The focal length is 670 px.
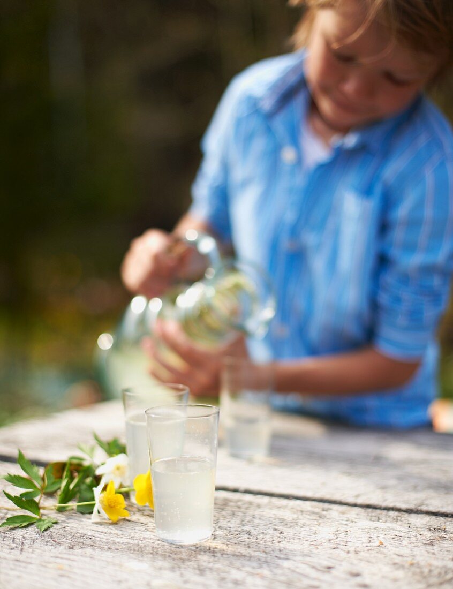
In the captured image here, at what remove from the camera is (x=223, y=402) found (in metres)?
1.33

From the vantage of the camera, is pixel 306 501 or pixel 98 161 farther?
pixel 98 161

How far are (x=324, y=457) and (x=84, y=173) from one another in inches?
117

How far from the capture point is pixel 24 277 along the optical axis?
4184 millimetres

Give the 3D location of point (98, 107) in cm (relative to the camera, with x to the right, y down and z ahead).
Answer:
(-79, -114, 410)

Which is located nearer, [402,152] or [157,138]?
[402,152]

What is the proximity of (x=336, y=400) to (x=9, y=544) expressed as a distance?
0.99 meters

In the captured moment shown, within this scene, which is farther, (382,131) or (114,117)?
(114,117)

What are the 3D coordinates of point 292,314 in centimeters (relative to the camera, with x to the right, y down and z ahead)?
(17, 5, 167)

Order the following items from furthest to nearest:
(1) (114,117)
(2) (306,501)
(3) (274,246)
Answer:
(1) (114,117)
(3) (274,246)
(2) (306,501)

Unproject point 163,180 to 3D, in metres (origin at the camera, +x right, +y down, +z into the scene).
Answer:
(-0.46, -0.83, 4.89)

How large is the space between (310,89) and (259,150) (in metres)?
0.19

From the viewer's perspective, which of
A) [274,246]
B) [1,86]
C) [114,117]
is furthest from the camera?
[114,117]

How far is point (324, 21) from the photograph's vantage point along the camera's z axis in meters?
1.28

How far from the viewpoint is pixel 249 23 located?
4.04 meters

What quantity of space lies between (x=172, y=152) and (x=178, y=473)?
4194 mm

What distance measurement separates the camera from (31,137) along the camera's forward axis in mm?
3613

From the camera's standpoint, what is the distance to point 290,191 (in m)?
1.63

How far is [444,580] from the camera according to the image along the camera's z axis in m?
0.75

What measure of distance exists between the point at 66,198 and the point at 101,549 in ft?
10.4

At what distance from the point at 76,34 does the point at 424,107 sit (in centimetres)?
364

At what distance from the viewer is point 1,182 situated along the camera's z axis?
11.6 ft

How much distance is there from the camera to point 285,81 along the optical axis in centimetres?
167
